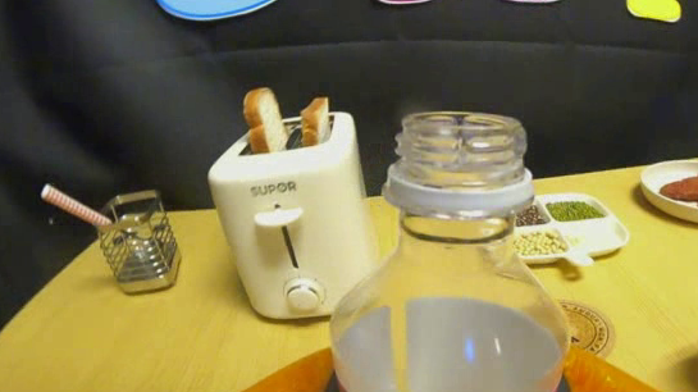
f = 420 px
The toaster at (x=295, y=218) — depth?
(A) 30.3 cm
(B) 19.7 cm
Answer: (A) 30.3 cm
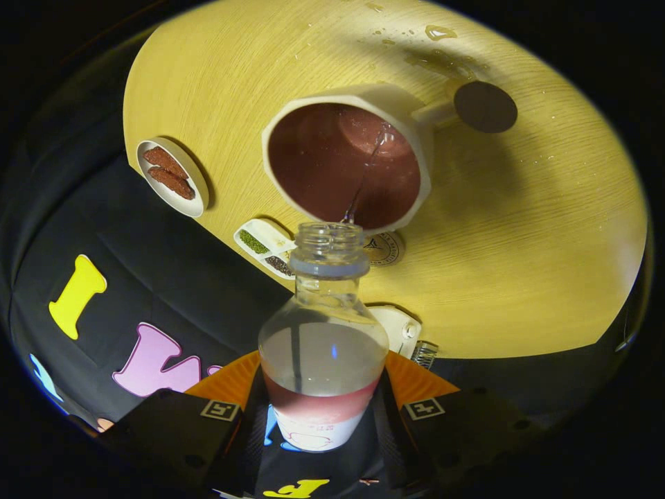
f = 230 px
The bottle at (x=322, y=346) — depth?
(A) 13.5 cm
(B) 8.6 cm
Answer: (B) 8.6 cm
